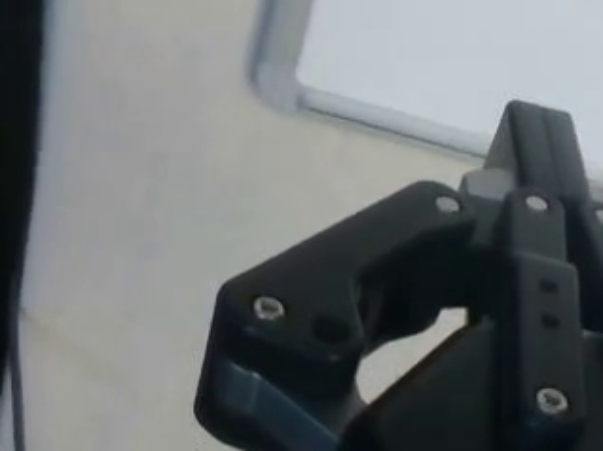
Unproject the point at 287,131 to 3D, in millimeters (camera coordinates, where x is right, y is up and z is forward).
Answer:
(-7, 46, 577)

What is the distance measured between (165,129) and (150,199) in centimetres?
4.5

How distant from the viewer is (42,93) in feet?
1.923

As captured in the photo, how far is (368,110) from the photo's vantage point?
0.552m

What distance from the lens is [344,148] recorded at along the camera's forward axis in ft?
1.900

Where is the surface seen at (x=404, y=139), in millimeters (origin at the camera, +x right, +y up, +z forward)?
(50, 42, 559)

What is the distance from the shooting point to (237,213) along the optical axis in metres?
0.612

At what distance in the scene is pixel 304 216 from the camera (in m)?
0.609

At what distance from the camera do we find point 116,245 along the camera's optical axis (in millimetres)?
634

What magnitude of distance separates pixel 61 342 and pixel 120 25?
0.700 ft

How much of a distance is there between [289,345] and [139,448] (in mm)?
597

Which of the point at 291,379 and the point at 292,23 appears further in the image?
the point at 292,23

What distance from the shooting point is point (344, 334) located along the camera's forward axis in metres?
0.163

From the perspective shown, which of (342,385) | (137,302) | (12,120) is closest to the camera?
(342,385)

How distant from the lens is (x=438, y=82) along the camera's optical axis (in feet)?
1.781

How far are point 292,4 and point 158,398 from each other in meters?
0.281

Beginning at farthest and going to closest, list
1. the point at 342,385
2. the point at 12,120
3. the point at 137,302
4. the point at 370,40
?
the point at 12,120 > the point at 137,302 > the point at 370,40 > the point at 342,385

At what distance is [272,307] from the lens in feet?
0.543

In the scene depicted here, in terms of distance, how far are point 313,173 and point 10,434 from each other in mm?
289

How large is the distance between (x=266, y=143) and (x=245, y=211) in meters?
0.045

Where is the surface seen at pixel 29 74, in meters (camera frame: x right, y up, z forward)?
(-0.324, 0.178, 1.442)

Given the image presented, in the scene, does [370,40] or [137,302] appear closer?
[370,40]

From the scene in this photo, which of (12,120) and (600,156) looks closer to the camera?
(600,156)
